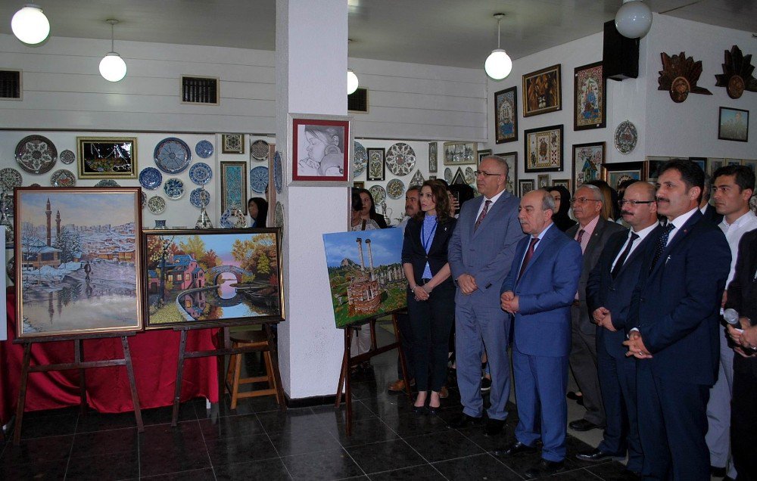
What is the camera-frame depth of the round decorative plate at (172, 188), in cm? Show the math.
Opposite edges: (174, 177), (174, 200)
Actual size across the view ≈ 30.4 cm
Size in the image = 200 - 177 = 23 px
Focal length ≈ 590 px
Distance = focal length · actual size / size in the image = 590 · 30.4 / 23 = 779.8 cm
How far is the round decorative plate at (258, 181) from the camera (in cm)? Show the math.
Opposite edges: (258, 165), (258, 193)
Actual size across the view ≈ 39.4 cm
Size in the image = 193 - 165 = 28 px
Distance = focal length · actual size / size in the image = 590 · 39.4 / 28 = 830.2 cm
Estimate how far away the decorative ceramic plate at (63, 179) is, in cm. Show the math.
Opposite edges: (50, 178), (75, 178)
Actual size across the view ≈ 32.7 cm
Size in the image = 75 - 50 = 25 px
Distance = focal length · actual size / size in the image = 590 · 32.7 / 25 = 771.7 cm
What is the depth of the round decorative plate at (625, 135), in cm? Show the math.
Opposite edges: (625, 120), (625, 154)
Actual size across the view ≈ 37.2 cm
Size in the image = 154 - 120 = 34 px
Distance = focal length · actual size / size in the image = 590 · 37.2 / 34 = 645.5 cm
